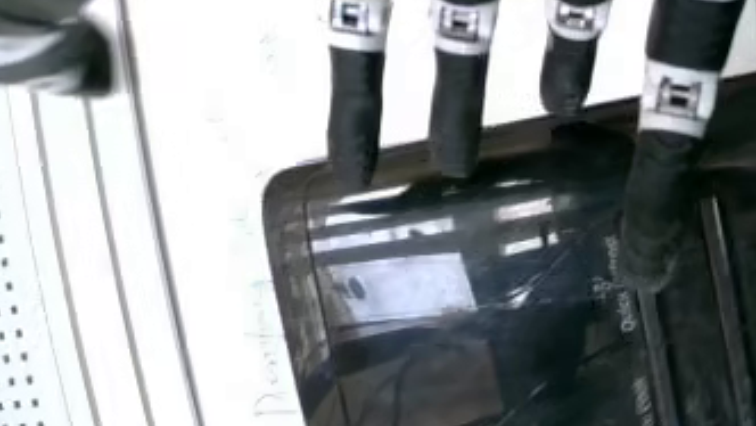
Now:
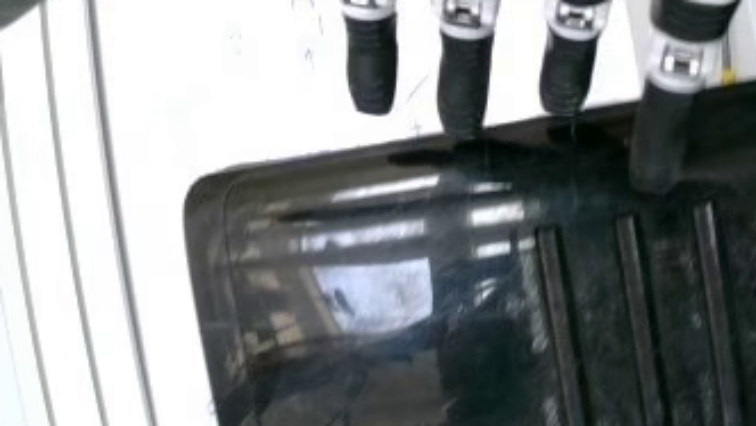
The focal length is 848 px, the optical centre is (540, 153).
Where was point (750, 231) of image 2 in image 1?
out of view
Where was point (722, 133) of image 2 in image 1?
out of view
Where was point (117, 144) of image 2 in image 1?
[155, 147]
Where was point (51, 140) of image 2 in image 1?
[88, 145]
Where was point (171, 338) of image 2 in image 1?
[216, 338]
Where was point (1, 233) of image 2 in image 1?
[41, 240]
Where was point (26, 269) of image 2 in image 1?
[67, 275]
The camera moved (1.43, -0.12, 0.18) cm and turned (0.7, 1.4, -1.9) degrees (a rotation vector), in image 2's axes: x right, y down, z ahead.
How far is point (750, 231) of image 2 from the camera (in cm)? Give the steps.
Same point in image 1: out of view, so can't triangulate
Depth by eye ≈ 19.0 cm
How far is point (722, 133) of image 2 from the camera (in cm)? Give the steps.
Same point in image 1: out of view, so can't triangulate
Depth by eye ≈ 19.2 cm
